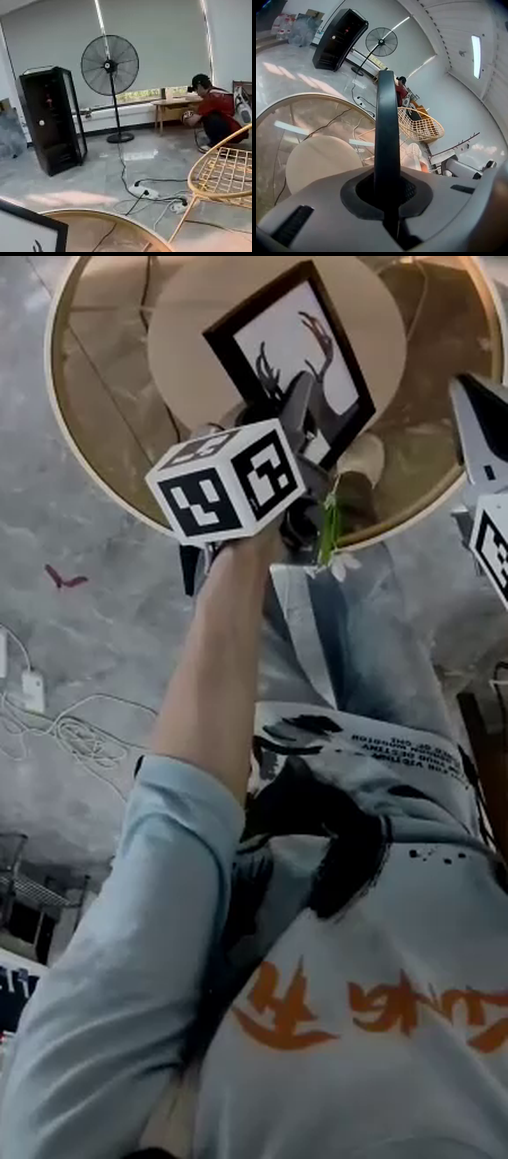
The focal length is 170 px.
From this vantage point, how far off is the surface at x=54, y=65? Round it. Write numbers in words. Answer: two hundred ninety-four centimetres
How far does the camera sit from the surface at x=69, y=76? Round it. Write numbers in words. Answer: one hundred ninety-four centimetres
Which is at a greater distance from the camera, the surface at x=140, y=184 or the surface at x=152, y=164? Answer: the surface at x=152, y=164
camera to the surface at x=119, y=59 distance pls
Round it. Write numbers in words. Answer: two hundred thirty-four centimetres
